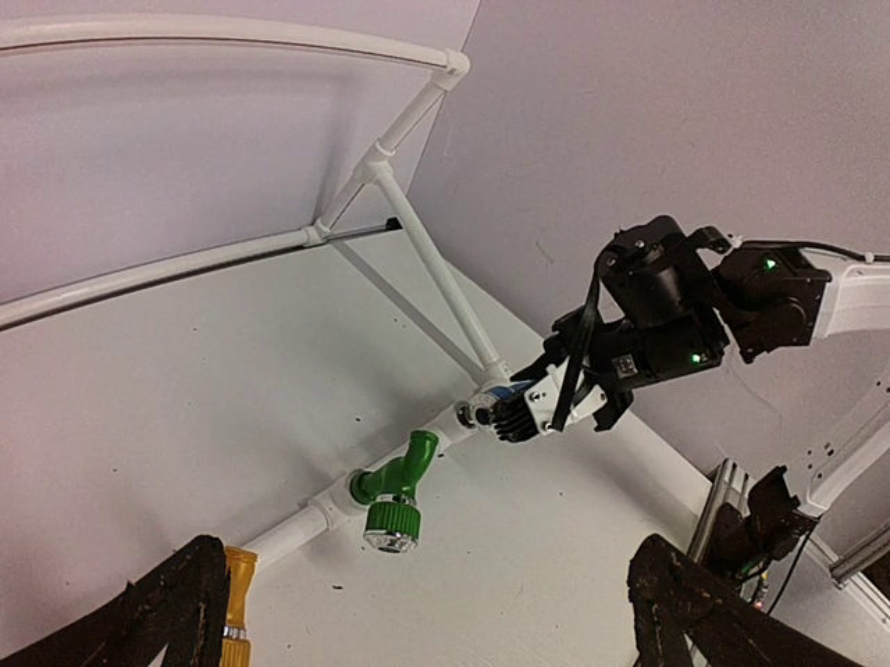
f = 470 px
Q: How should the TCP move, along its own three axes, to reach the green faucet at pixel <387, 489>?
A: 3.3 cm left, 15.5 cm down, 17.7 cm forward
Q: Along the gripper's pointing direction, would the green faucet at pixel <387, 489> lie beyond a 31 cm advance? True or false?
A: False
